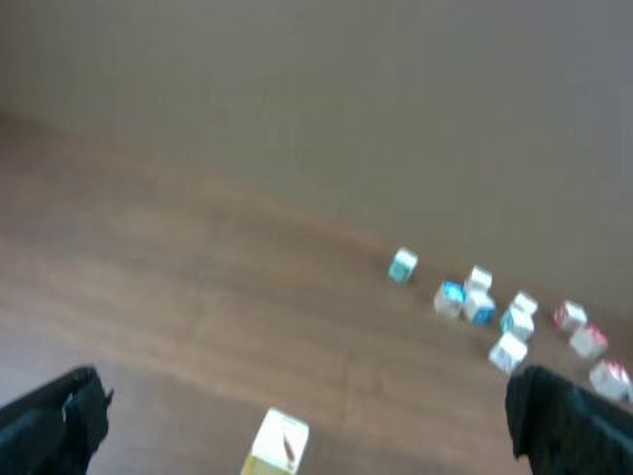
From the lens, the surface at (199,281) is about 49.0 centimeters away.
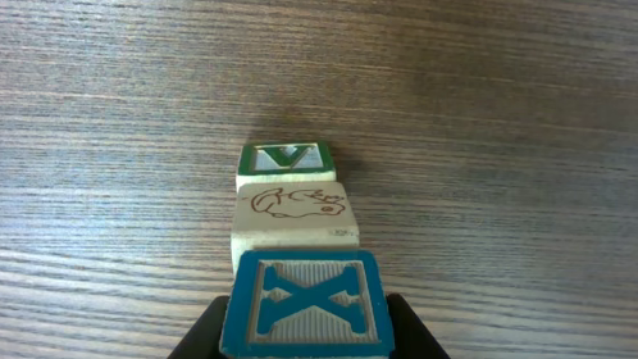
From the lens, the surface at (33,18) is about 12.7 centimeters away.
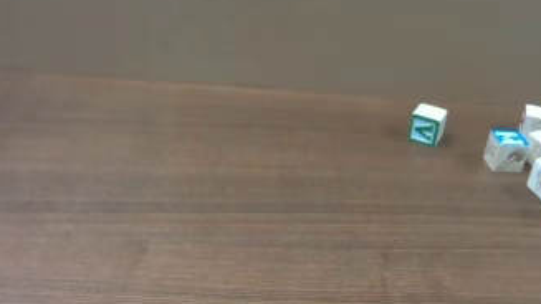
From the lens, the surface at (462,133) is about 55.3 centimeters away.
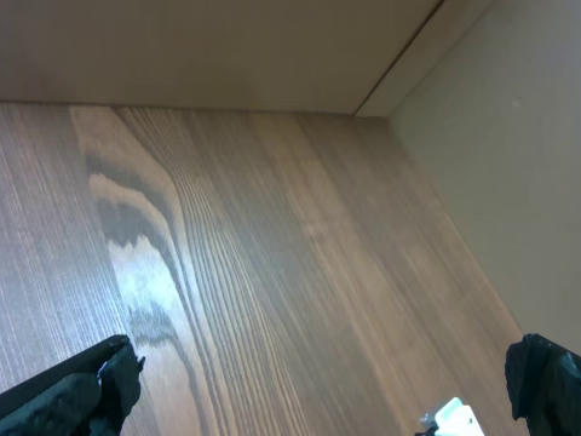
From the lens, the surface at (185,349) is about 44.2 centimeters away.
